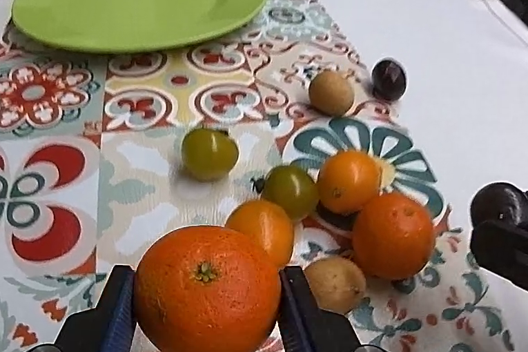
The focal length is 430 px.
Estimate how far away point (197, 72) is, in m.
0.287
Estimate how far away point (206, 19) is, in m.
0.325
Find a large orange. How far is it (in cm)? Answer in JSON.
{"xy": [208, 295], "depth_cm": 10.0}
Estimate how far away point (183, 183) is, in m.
0.220
